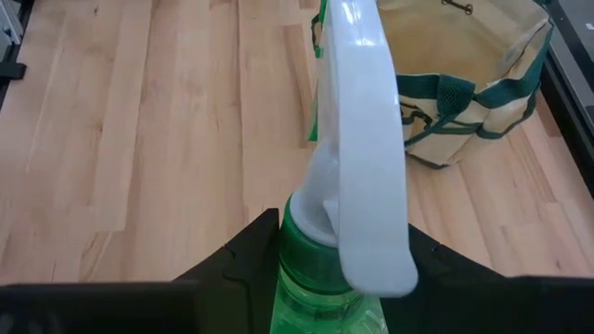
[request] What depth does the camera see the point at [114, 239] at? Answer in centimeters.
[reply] roughly 33.9 centimeters
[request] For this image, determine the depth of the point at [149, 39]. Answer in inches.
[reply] roughly 17.6 inches
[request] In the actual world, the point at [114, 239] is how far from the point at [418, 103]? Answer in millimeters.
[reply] roughly 346 millimeters
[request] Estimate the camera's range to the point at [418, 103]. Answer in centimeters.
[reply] roughly 24.0 centimeters
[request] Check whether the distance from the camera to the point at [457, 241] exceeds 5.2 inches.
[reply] yep
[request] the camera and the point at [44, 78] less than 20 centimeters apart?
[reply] nope
